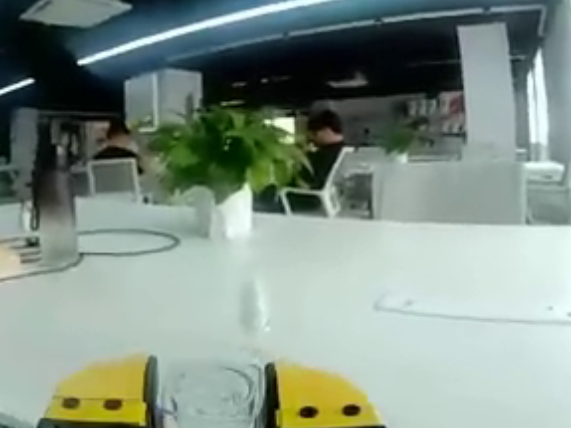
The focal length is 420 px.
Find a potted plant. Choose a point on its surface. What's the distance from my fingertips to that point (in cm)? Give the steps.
Where the fingertips would meet: pixel (259, 334), depth ≈ 12.8 cm
Potted plant: pixel (221, 160), depth ≈ 92.1 cm
Forward = object depth - fingertip depth = 92.1 - 12.8 = 79.3 cm
Right of the fingertips ≈ -1.7 cm
Down from the fingertips ≈ -6.0 cm
Distance = sqrt(forward^2 + right^2 + down^2) = sqrt(79.3^2 + (-1.7)^2 + (-6.0)^2) = 79.5 cm
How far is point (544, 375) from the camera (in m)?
0.273
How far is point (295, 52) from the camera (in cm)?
530.8
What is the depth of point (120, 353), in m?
0.420
